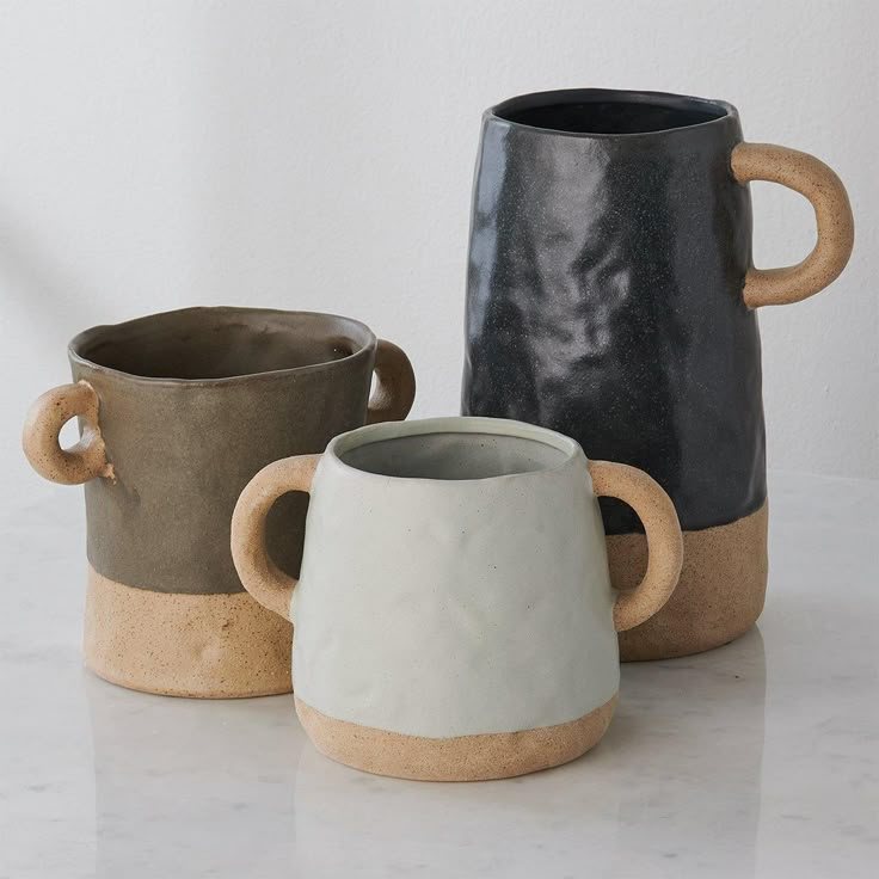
Estimate the actual length of the stoneware vessel at (644, 319). Measure in feet. Leave out the unit. -> 0.9
Exceeds 0.4 ft in width: the pale mint ceramic mug at (454, 594)? (Y/N) -> Y
The stoneware vessel at (644, 319) — how wide is it in reality (feet)? Leave out the unit. -> 0.6
Determine the physical width of the olive green ceramic pot. Measure in feet. Leave out the unit. -> 0.6
What depth does the camera see the stoneware vessel at (644, 319) at (feet)? Leave out the unit. -> 4.1
